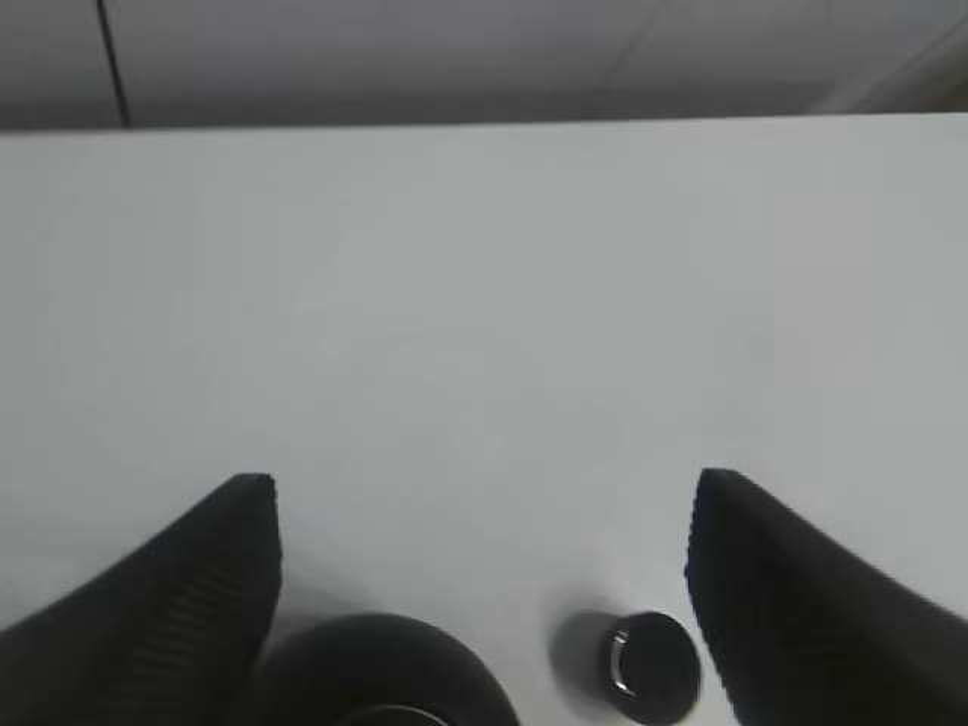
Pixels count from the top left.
[request] How far forward must the end effector still travel before its fingertips draw level with the teapot at (380, 672)? A rough figure will do.
[reply] 12 centimetres in the pointing direction.
[request] Looking at the image, is the teapot at (380, 672) situated on the gripper's left or right?
[reply] From what I can see, left.
[request] What up/down adjustment of the end effector, in its own frame, centers it on the teapot at (380, 672)? A rough figure will do.
[reply] Shift 15 centimetres down to line up.
